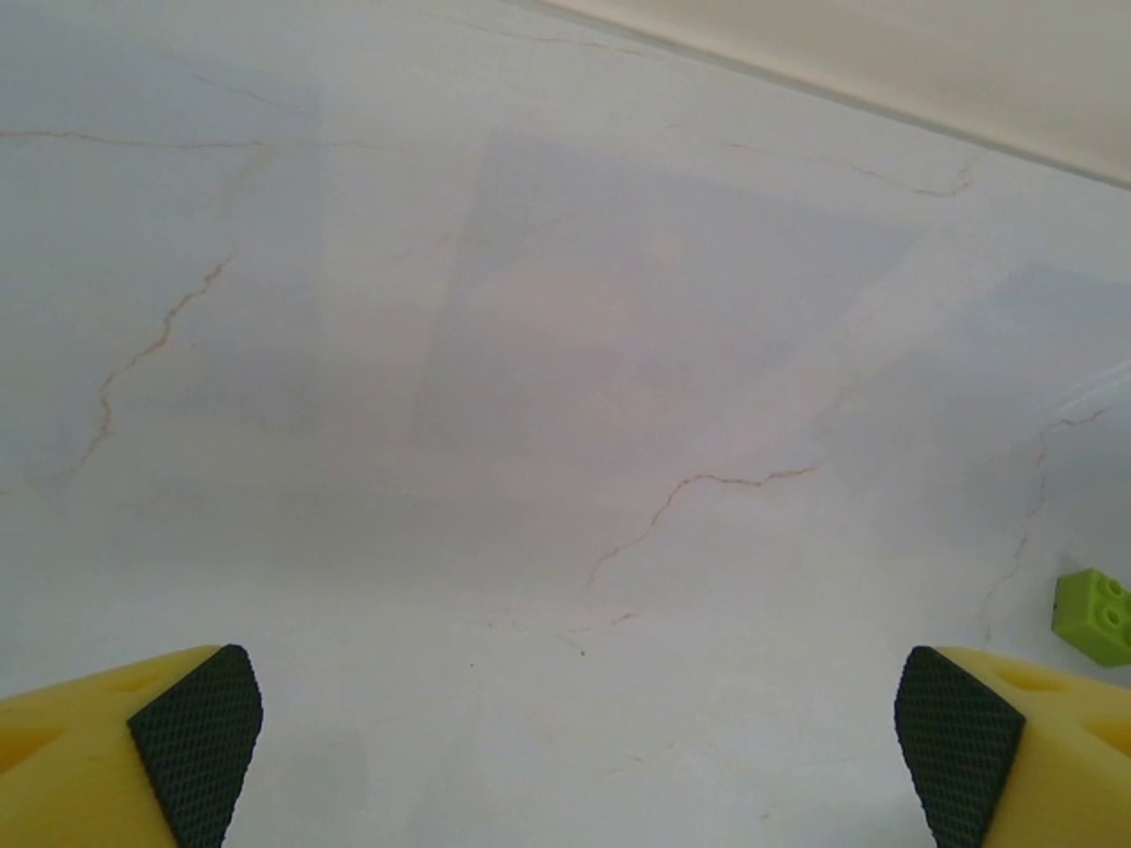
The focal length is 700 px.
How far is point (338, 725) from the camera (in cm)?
21.9
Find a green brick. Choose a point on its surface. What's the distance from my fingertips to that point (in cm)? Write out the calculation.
Where the fingertips would meet: pixel (578, 681), depth ≈ 9.4 cm
Green brick: pixel (1096, 617), depth ≈ 31.2 cm
Forward = object depth − fingertip depth = 31.2 − 9.4 = 21.8 cm
Right of the fingertips ≈ 23.9 cm
Down from the fingertips ≈ 5.3 cm
Distance = √(forward² + right² + down²) = √(21.8² + 23.9² + 5.3²) = 32.8 cm
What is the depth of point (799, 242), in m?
0.391
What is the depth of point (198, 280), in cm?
27.0
